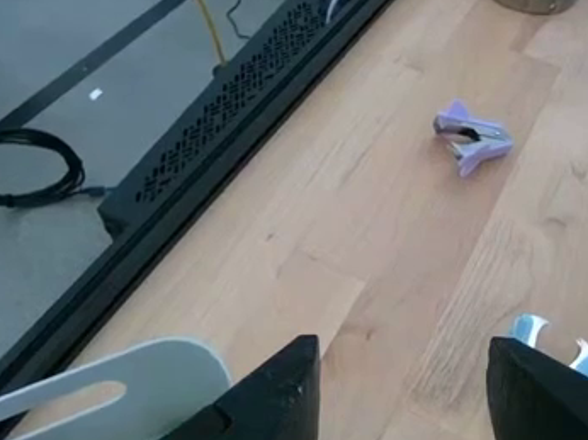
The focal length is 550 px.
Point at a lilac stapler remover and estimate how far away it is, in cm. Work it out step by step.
Location: (478, 140)
Opposite edges: (454, 101), (487, 158)
Apparent size = √((487 − 454)² + (158 − 101)²) = 66 px
Real size ≈ 4.6 cm
Depth = focal length × real size / apparent size = 550 × 4.6 / 66 = 38.3 cm
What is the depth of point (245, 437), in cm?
6.6
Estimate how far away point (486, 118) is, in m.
0.41
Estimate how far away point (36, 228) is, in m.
1.33
